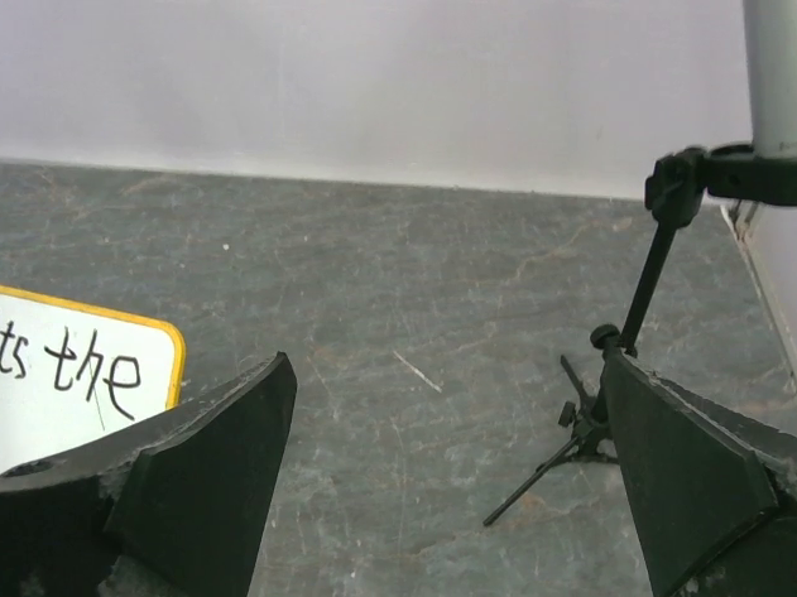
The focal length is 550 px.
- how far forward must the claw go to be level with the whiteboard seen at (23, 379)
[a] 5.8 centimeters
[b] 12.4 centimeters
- b
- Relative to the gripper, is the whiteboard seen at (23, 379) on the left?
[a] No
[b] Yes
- b
